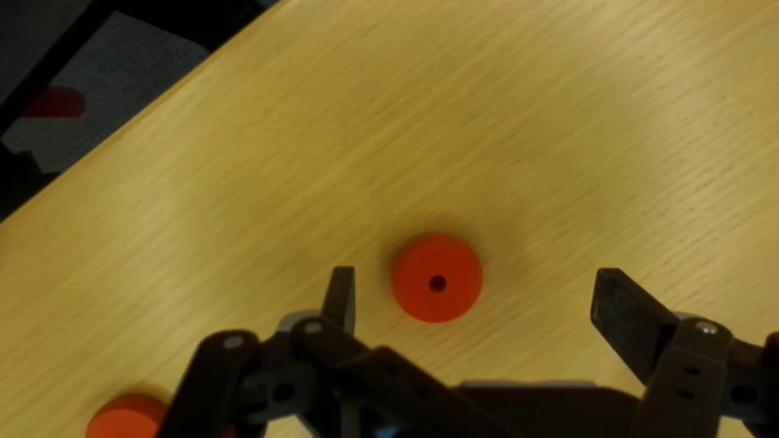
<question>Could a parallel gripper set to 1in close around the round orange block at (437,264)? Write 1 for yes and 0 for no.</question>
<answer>0</answer>
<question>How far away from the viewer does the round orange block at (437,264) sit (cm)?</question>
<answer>Approx. 17.7cm</answer>
